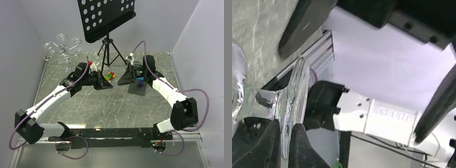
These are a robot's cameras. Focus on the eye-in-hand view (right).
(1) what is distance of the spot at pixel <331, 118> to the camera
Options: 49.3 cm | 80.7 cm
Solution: 49.3 cm
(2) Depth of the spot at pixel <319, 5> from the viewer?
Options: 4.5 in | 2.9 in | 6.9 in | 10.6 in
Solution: 6.9 in
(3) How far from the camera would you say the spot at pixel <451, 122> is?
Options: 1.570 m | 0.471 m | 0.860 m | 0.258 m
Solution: 0.471 m
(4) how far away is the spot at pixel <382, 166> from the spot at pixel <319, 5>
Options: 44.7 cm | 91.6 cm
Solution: 91.6 cm
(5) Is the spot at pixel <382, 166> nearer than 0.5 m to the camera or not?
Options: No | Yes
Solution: No
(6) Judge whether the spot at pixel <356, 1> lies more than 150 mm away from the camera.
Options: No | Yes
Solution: Yes
